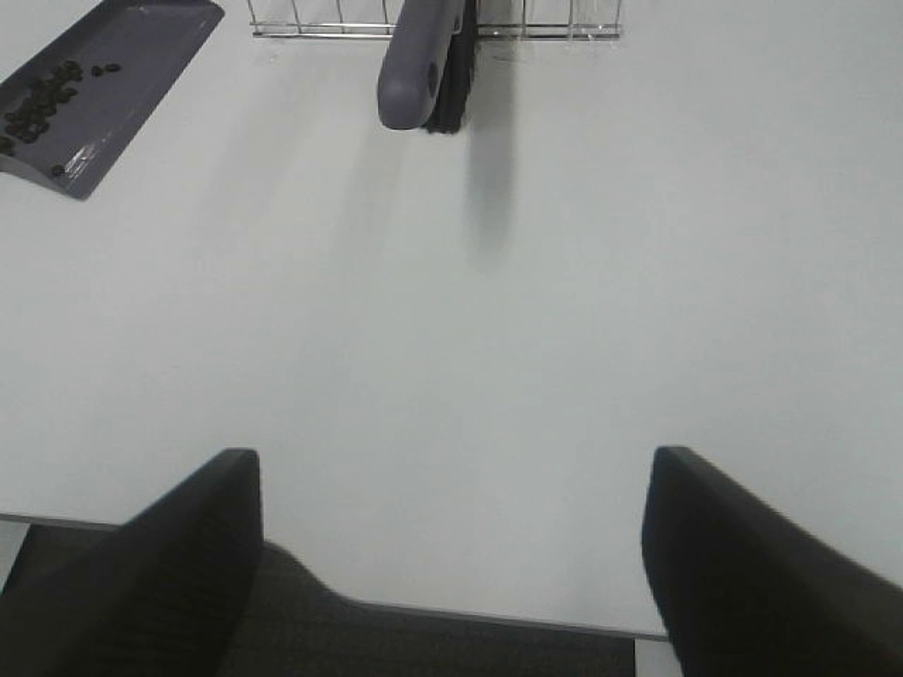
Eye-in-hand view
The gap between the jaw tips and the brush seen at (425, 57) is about 27 cm.
